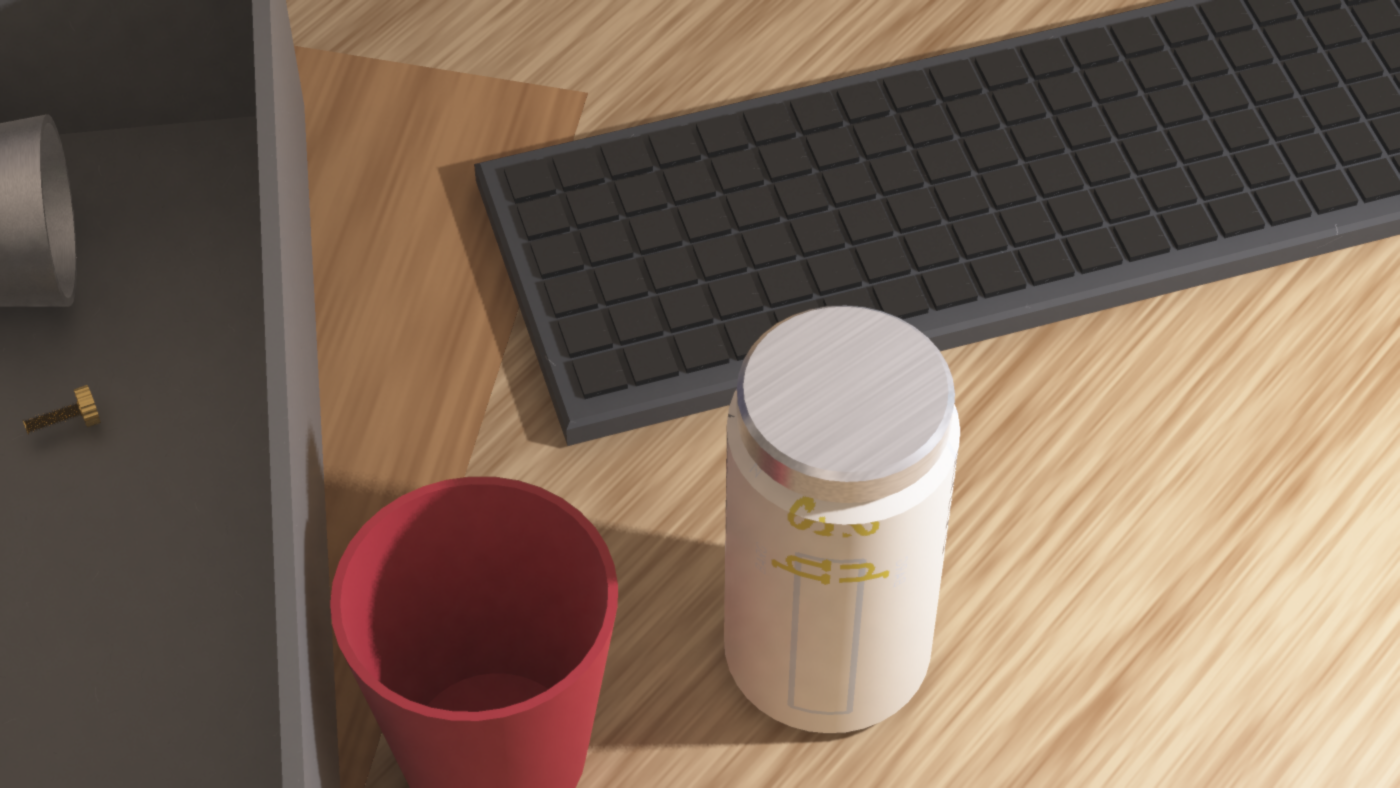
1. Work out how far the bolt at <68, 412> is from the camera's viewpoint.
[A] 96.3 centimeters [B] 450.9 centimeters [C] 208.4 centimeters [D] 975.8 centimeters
A
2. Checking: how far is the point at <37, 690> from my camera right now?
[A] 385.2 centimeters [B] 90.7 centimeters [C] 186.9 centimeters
B
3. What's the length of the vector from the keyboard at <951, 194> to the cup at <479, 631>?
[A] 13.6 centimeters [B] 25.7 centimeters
B
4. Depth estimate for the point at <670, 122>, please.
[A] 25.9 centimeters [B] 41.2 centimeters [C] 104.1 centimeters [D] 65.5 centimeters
C
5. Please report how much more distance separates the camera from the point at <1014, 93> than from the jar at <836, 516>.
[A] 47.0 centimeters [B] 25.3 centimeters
B
